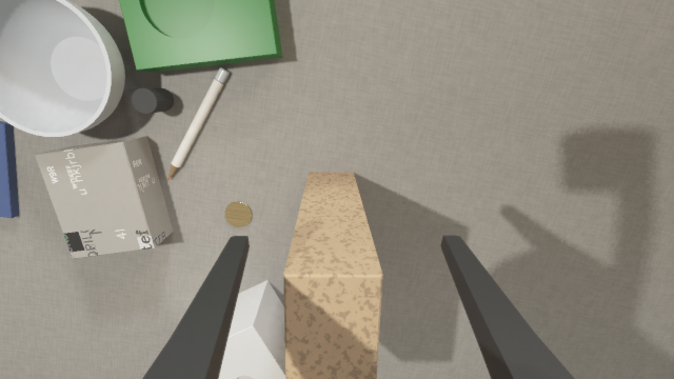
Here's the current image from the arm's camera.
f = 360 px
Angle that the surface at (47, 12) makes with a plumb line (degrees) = 28°
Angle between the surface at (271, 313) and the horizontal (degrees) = 90°
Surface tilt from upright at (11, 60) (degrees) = 28°
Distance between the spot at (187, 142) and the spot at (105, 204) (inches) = 3.1 inches
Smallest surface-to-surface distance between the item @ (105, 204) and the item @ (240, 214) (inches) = 1.9 inches
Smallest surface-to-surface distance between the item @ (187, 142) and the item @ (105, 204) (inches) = 0.4 inches
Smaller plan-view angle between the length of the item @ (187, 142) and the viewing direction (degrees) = 36°
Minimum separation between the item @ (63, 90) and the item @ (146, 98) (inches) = 0.3 inches
